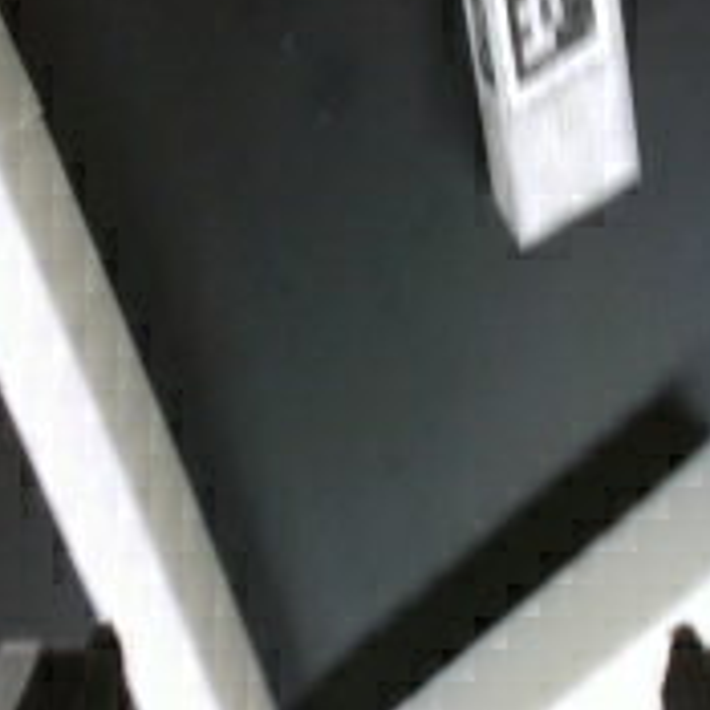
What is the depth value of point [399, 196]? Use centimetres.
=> 18.3 centimetres
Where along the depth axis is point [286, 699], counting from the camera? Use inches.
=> 8.3 inches
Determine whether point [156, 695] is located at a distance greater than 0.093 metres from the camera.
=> yep
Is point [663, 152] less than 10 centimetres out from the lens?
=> nope
